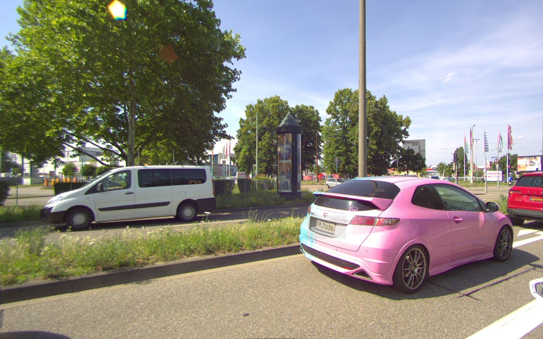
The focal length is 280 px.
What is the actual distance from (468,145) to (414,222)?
7025cm

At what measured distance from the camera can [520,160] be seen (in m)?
52.4

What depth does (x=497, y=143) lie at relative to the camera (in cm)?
6367

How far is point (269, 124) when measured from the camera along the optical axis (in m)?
74.1

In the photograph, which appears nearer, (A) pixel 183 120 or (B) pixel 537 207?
(B) pixel 537 207

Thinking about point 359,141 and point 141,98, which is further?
point 141,98

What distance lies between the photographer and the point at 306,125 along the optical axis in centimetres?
7508

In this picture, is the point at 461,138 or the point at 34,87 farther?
the point at 461,138

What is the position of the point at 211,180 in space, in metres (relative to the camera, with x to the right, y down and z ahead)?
(-2.27, 0.30, 10.23)

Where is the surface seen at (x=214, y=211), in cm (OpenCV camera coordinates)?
(-217, 140, 1018)

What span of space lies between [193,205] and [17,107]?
13.0m

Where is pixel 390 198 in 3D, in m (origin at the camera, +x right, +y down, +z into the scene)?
(1.53, 0.34, 3.63)

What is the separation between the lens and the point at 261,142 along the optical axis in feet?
262

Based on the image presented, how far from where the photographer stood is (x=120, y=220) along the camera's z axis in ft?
28.5

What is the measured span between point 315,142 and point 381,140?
1877cm

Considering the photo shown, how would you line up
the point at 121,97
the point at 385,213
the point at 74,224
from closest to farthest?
1. the point at 385,213
2. the point at 74,224
3. the point at 121,97

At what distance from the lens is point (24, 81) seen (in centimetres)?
1116

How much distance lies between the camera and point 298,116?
7649 centimetres

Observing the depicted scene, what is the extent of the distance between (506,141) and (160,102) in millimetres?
68945

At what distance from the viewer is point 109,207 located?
850cm

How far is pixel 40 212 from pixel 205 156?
11408 mm

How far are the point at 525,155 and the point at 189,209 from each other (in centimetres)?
6520

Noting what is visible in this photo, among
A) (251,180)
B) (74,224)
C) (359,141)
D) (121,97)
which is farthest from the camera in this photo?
(251,180)
